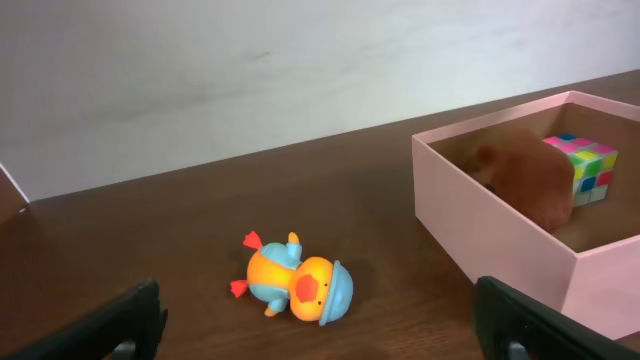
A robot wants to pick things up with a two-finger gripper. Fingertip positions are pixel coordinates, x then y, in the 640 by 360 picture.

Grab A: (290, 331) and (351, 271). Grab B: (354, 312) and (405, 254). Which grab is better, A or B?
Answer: A

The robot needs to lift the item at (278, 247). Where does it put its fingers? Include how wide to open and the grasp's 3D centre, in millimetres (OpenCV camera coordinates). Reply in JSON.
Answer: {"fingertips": [[254, 311], [312, 251]], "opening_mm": 82, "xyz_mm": [-33, 92, 305]}

